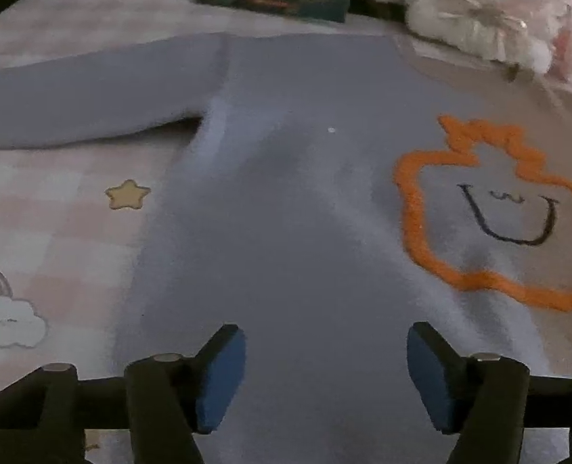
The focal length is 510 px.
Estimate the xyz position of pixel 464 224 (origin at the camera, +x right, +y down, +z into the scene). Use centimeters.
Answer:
(10.1, -0.4, 27.4)

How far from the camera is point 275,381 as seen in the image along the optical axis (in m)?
0.20

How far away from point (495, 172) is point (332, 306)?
16.9 cm

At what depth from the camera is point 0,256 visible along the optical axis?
23.8cm

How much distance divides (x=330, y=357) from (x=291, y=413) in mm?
31

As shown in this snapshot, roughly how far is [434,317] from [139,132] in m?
0.22

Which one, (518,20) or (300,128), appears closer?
(300,128)

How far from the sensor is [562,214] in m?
0.29

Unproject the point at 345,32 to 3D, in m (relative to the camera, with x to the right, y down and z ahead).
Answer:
(0.056, -0.196, 0.466)

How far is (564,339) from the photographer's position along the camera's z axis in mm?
223

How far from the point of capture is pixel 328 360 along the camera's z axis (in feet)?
0.67

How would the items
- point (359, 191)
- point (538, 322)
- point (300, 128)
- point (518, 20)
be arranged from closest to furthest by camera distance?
point (538, 322) < point (359, 191) < point (300, 128) < point (518, 20)

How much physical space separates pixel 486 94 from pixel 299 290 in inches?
10.78

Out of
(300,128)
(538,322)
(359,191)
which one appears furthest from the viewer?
(300,128)

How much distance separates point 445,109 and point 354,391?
0.826 feet

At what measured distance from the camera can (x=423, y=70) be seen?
1.326ft

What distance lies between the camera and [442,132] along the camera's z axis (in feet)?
1.13

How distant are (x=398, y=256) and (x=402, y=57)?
236mm

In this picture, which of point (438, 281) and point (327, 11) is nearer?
point (438, 281)

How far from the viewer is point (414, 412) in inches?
7.52

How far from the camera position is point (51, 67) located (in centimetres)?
37.4

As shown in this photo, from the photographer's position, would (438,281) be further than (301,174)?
No

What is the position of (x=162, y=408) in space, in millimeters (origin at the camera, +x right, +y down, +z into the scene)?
(-22, 31, 82)
